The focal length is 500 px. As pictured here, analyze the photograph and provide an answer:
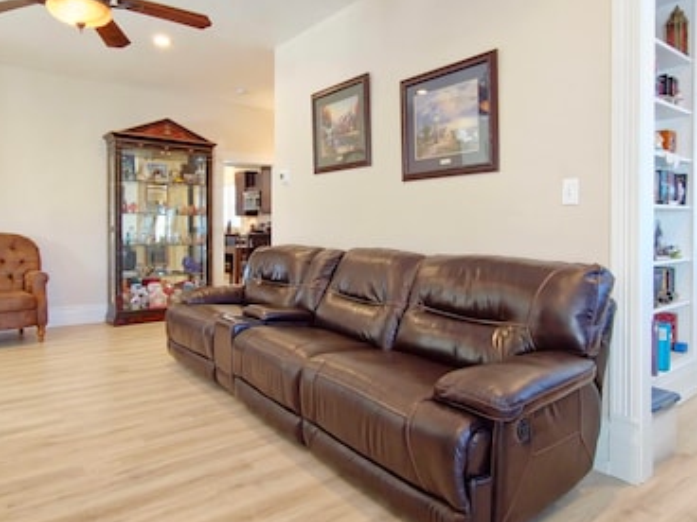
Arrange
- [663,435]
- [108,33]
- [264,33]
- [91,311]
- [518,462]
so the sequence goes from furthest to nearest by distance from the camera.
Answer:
[91,311]
[264,33]
[108,33]
[663,435]
[518,462]

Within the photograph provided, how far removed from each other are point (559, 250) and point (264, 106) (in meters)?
5.29

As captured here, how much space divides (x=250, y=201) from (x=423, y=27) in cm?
628

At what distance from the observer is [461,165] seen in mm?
2873

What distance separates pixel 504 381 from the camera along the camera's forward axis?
1614 mm

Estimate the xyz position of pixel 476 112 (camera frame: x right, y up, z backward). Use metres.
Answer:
(0.73, 0.85, -2.76)

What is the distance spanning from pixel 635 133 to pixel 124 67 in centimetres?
490

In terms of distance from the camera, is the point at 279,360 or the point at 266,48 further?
the point at 266,48

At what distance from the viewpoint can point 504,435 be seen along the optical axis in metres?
1.61

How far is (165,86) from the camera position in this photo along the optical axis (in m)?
5.88

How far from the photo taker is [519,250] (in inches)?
102

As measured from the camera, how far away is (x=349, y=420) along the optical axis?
202cm

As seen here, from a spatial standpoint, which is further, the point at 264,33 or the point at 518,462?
the point at 264,33

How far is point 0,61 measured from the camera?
502 centimetres

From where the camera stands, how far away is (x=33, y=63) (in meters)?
5.03

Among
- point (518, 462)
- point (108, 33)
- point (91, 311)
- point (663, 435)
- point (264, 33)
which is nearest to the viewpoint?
point (518, 462)

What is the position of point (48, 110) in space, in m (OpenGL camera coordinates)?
(-3.27, 1.65, -5.39)

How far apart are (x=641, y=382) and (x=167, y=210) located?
5.21 meters

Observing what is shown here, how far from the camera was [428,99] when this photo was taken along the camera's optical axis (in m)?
3.07

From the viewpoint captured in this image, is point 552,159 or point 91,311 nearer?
point 552,159

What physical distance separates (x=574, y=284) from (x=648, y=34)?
1.13 metres

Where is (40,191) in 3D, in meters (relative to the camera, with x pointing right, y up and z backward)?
(-3.33, 0.76, -5.42)

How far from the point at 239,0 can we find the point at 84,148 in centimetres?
305
